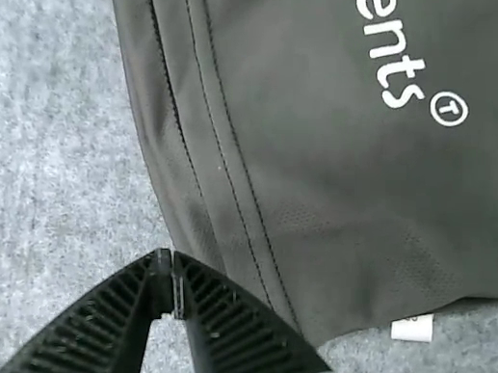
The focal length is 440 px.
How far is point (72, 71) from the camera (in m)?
0.158
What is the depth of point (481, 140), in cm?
14.8
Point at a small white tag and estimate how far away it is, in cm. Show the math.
Location: (414, 327)
Endpoints: (390, 328), (432, 328)
Size in pixels = 432 - 390 = 42 px
Physical size ≈ 1.4 cm
Depth = focal length × physical size / size in pixels = 440 × 1.4 / 42 = 14.7 cm
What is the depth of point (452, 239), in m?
0.151
